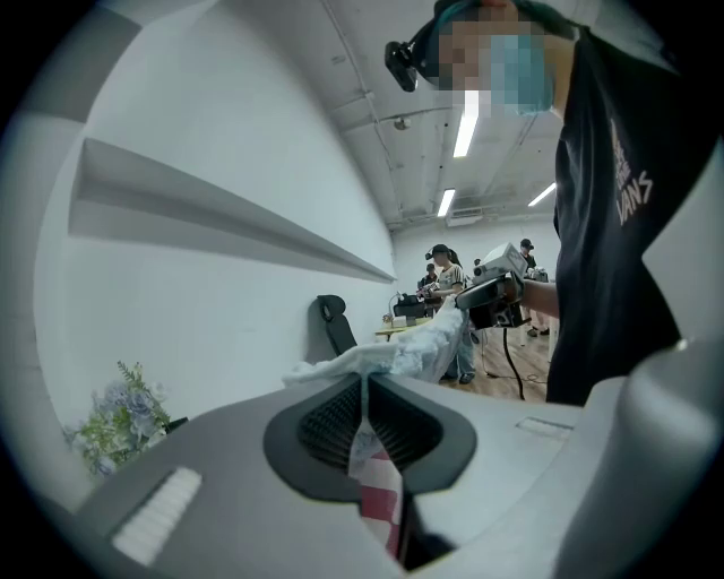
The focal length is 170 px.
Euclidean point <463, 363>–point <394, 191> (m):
3.3
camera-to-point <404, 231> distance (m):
5.1
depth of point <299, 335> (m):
0.9
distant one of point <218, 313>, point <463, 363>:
point <463, 363>
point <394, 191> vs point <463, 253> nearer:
point <394, 191>
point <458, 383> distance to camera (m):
1.7
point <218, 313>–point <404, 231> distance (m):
5.3
